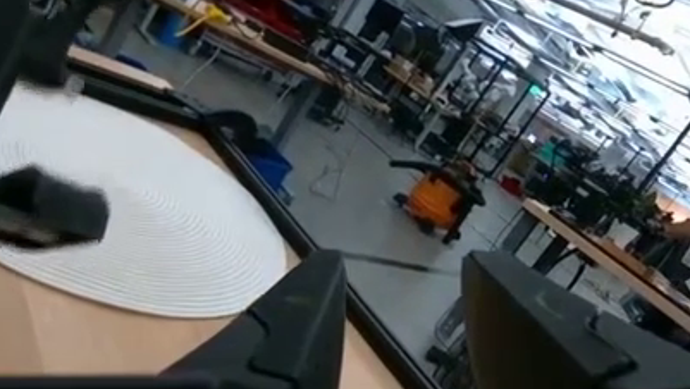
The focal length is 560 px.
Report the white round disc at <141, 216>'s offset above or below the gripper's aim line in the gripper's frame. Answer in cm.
The TCP, moving up or down in the gripper frame to center on the white round disc at <141, 216>, needs to go 16.2 cm down.
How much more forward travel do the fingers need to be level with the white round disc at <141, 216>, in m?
0.357 m or so.
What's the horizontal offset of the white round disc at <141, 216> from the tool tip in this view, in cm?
Roughly 19.7 cm to the left for the white round disc at <141, 216>.
